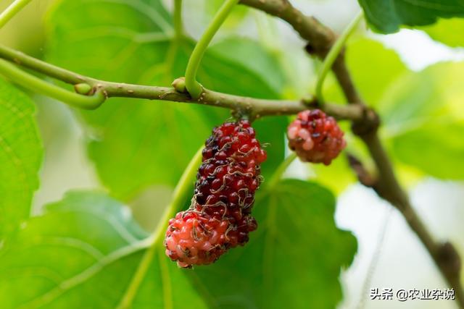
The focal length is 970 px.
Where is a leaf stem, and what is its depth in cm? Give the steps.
Pixel: (334, 56)
Endpoints: (316, 97), (361, 11)
Apparent size = √((361 − 316)² + (97 − 11)²) = 97 px
Physical size ≈ 1.9 cm
Depth = focal length × physical size ÷ apparent size = 970 × 1.9 ÷ 97 = 19.0 cm
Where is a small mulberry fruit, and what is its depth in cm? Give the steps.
Pixel: (218, 198)
Endpoints: (191, 266), (249, 123)
Apparent size = √((249 − 191)² + (266 − 123)²) = 154 px
Physical size ≈ 2.7 cm
Depth = focal length × physical size ÷ apparent size = 970 × 2.7 ÷ 154 = 17.0 cm
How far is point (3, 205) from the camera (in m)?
0.18
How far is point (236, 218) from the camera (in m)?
0.17
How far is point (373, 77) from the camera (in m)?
0.27
